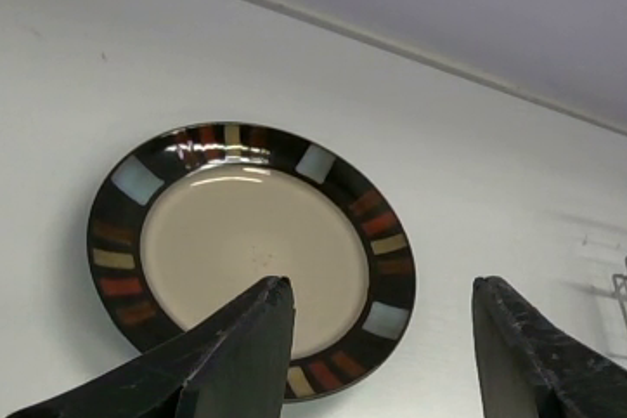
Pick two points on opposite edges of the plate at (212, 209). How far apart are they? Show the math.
True span ≈ 21.8 cm
Edges: (94, 200), (410, 308)
Span in pixels = √((410 - 94)² + (308 - 200)²) = 334 px
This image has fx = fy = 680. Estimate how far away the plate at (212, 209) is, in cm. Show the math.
Depth = focal length × true span / span in pixels = 680 × 21.8 / 334 = 44.4 cm
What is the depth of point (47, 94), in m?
0.492
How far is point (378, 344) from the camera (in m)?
0.447
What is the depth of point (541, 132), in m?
0.760
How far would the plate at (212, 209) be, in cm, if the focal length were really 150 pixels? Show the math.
Depth = focal length × true span / span in pixels = 150 × 21.8 / 334 = 9.8 cm
